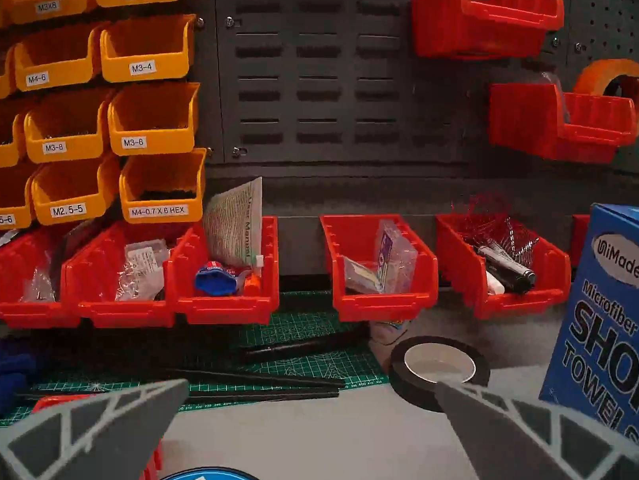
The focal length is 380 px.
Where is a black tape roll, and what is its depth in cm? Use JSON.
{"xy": [436, 357], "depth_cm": 44.4}
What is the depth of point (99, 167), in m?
0.424
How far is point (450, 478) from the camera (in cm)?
31.4
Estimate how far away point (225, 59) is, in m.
0.436
